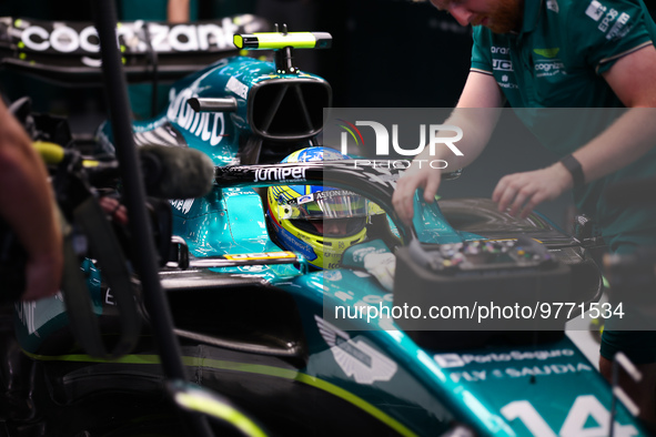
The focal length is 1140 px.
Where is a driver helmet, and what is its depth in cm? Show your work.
Pixel: (316, 214)
Opposite edges: (292, 153), (337, 266)
Apparent size = sqrt((337 - 292)**2 + (266 - 153)**2) = 122 px
Real size ~ 31.7 cm
Depth = focal length * real size / apparent size = 1140 * 31.7 / 122 = 296.2 cm
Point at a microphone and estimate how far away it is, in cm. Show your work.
Pixel: (163, 172)
Opposite edges: (87, 169), (213, 173)
Apparent size = sqrt((213 - 87)**2 + (173 - 169)**2) = 126 px
Real size ~ 22.5 cm
Depth = focal length * real size / apparent size = 1140 * 22.5 / 126 = 203.6 cm
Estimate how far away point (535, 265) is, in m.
2.231
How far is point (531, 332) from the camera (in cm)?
228.5
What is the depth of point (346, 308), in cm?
239.7
